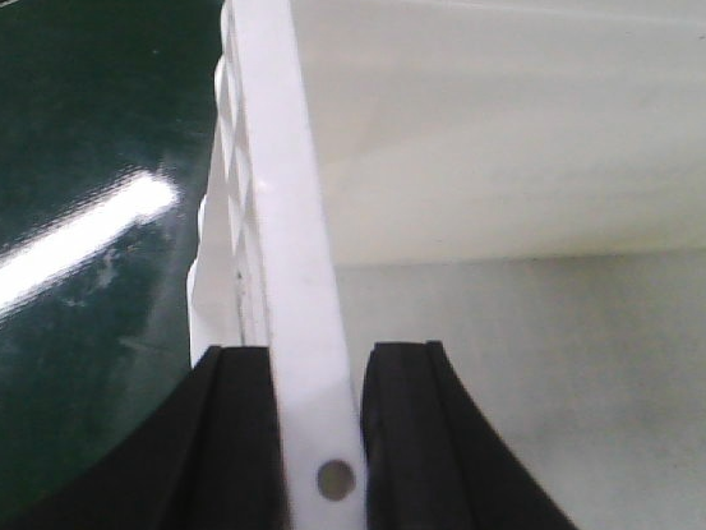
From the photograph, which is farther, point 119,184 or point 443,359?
point 119,184

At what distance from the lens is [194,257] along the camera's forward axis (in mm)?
410

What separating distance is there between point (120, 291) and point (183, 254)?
46 mm

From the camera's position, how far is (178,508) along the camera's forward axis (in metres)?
0.07

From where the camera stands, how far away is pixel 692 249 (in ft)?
1.43

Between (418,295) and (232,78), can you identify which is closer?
(232,78)

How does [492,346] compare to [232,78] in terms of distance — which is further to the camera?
[492,346]

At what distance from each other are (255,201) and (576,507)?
11.83 inches

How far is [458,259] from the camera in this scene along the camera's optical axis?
15.22 inches

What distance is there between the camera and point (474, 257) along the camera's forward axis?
38.7 cm

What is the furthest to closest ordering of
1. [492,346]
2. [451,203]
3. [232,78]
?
[492,346], [451,203], [232,78]

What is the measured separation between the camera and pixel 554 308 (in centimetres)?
39.2

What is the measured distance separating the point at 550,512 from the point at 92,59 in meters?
0.49

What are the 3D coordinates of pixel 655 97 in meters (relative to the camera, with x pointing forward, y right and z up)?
(0.250, 0.117, 0.065)

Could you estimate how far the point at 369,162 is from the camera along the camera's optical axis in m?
0.26

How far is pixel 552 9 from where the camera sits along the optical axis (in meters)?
0.20

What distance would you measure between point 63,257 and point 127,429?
0.13 m

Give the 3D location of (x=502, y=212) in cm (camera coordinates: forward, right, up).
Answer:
(33.5, 7.8, 2.8)

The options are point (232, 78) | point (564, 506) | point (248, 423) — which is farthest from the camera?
point (564, 506)

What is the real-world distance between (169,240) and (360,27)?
0.863 ft

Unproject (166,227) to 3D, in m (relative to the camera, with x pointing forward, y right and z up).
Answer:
(0.417, -0.124, 0.025)

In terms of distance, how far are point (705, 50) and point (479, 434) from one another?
20.1 centimetres

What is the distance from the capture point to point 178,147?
44.9cm
